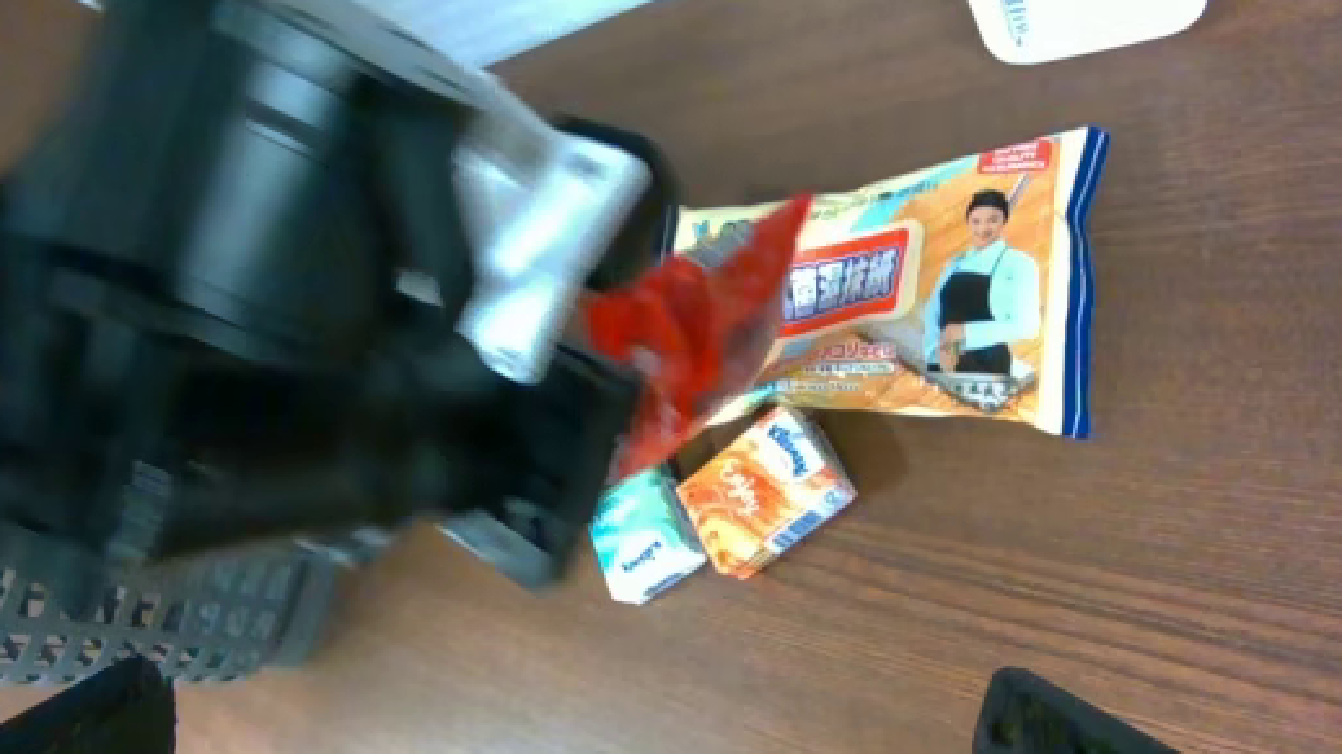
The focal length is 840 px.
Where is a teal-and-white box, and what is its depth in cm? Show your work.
Location: (641, 553)
Endpoints: (596, 558), (689, 518)
Apparent size = sqrt((689 - 596)^2 + (558 - 518)^2) = 101 px
Physical size: about 5.7 cm
Distance from the camera = focal length * physical size / apparent size = 840 * 5.7 / 101 = 47.4 cm
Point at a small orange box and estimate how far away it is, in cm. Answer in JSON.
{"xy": [768, 496], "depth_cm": 40.3}
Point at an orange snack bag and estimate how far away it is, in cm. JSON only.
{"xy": [918, 299], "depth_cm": 37.4}
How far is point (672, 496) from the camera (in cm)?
44.9
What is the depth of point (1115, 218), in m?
0.362
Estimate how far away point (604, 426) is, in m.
0.228
